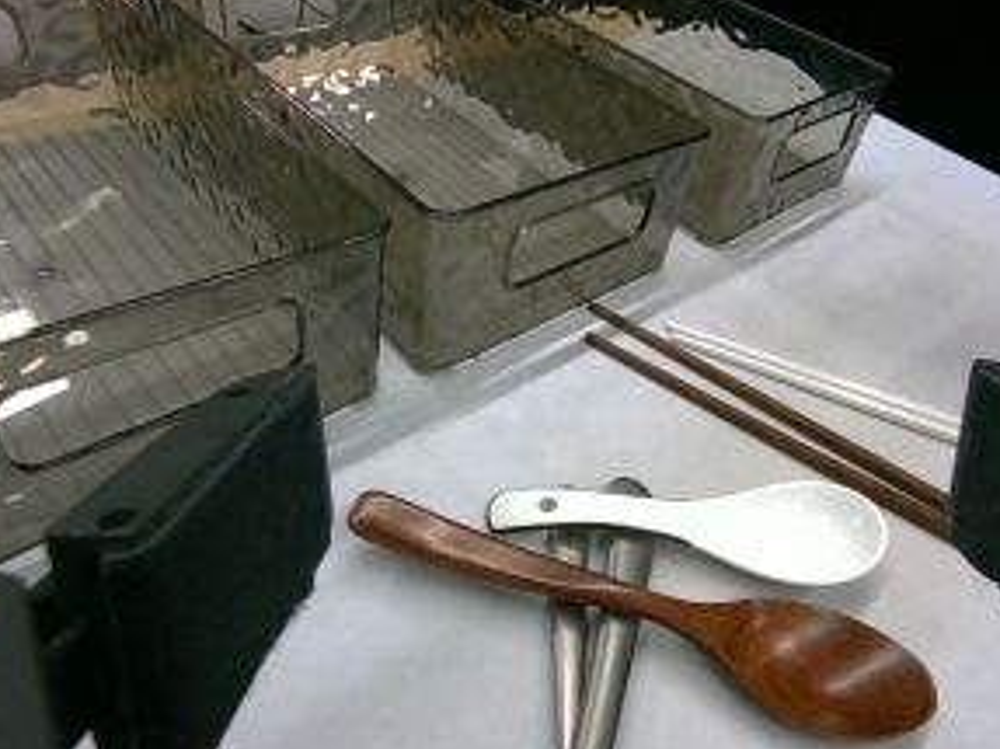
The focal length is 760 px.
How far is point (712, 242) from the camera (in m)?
0.413
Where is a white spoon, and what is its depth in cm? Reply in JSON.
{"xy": [799, 531], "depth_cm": 26.2}
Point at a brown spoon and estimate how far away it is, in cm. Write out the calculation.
Position in the image: (824, 670)
Endpoints: (372, 491), (929, 714)
Apparent size = √((929 − 372)² + (714 − 491)²) = 600 px
Actual size ≈ 17.7 cm
Distance from the camera = focal length × actual size / apparent size = 760 × 17.7 / 600 = 22.4 cm
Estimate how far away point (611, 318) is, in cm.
34.7
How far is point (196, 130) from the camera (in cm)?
33.8
